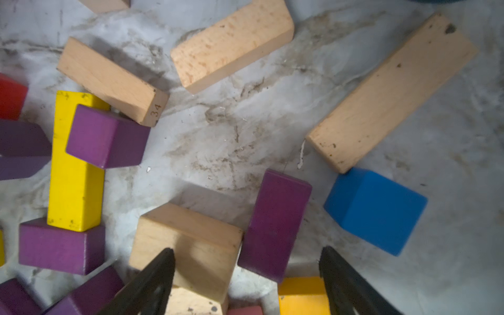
If the wooden block near (188,245) were picked up and set down at the purple bar near (275,224), it would have traveled across the image to the right.
To reach the wooden block near (188,245), the blue cube near (376,210) would have to move horizontally in the image, toward the left.
